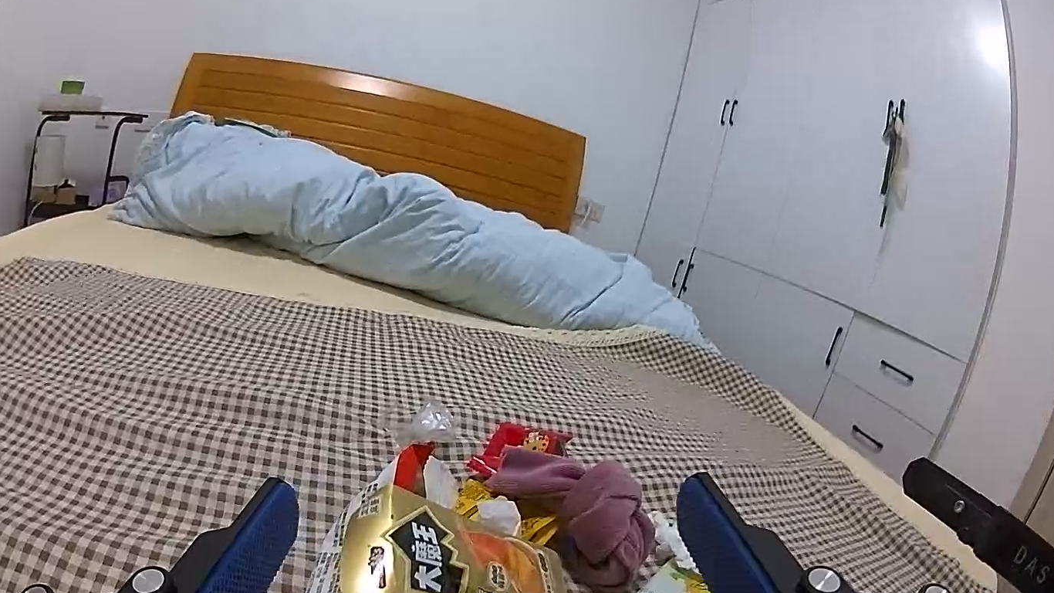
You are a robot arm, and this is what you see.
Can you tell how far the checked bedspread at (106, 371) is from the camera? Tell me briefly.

Somewhere near 353 mm.

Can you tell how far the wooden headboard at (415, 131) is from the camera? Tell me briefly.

Somewhere near 1757 mm.

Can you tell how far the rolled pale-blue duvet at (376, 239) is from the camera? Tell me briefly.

Somewhere near 886 mm.

